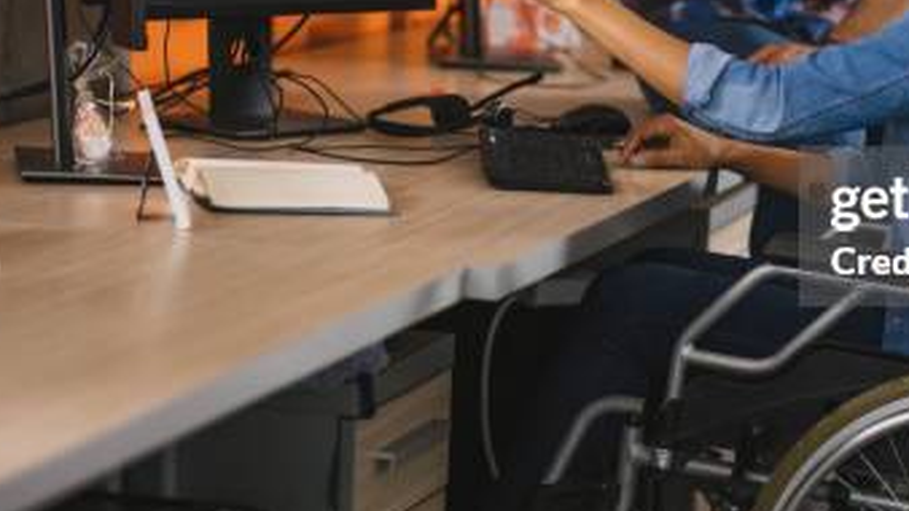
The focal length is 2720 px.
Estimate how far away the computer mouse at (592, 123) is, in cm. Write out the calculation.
Edges: (552, 122), (631, 128)
Actual span ~ 11.3 cm
Span in pixels = sqrt((631 - 552)**2 + (128 - 122)**2) = 79 px
Depth = focal length * actual span / span in pixels = 2720 * 11.3 / 79 = 389.1 cm
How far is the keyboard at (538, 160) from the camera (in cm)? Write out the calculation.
Edges: (479, 156), (608, 163)
Actual span ~ 16.9 cm
Span in pixels = sqrt((608 - 479)**2 + (163 - 156)**2) = 129 px
Depth = focal length * actual span / span in pixels = 2720 * 16.9 / 129 = 356.3 cm
